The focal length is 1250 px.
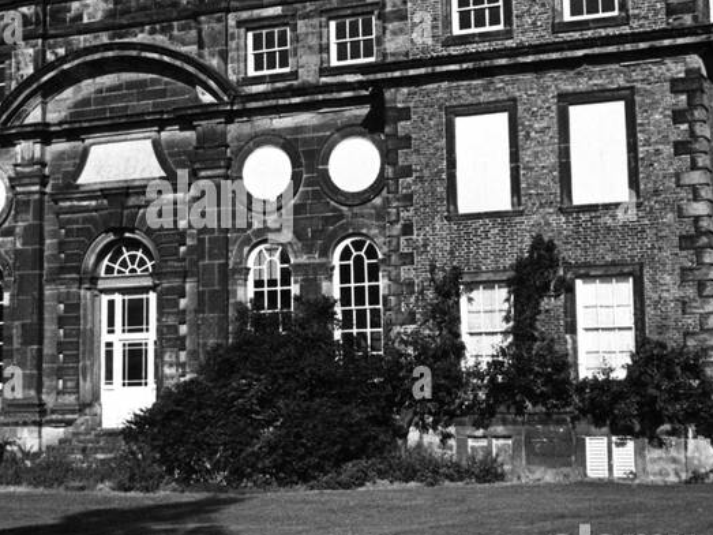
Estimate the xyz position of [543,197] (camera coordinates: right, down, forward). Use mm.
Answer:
(3455, -1314, 23978)

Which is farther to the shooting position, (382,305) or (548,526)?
(382,305)

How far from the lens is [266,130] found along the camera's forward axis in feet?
88.6

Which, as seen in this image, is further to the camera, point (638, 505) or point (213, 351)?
point (213, 351)

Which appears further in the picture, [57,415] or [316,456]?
[57,415]

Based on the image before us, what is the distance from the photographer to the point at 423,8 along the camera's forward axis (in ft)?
82.6

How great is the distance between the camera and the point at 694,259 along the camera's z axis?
23008 mm

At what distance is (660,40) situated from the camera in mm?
23370

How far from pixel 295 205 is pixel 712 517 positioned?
12878 mm

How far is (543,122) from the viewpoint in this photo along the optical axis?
79.0 ft

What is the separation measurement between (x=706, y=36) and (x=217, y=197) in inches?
410

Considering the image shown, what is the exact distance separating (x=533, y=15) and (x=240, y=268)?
796cm

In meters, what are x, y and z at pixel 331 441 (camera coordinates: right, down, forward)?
(-0.46, 3.13, 22.67)

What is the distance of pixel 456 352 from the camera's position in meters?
23.7

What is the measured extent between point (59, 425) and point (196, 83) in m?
8.23

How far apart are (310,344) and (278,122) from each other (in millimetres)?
5409

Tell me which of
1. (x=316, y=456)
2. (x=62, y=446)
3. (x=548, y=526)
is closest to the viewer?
(x=548, y=526)

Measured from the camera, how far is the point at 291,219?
26587mm

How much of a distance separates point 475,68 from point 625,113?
2922 millimetres

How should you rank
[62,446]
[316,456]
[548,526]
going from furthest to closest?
1. [62,446]
2. [316,456]
3. [548,526]

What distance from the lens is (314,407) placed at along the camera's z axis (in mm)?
22984

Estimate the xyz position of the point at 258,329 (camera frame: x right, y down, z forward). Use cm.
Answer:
(-198, 125, 2515)

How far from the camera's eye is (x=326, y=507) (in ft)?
61.0
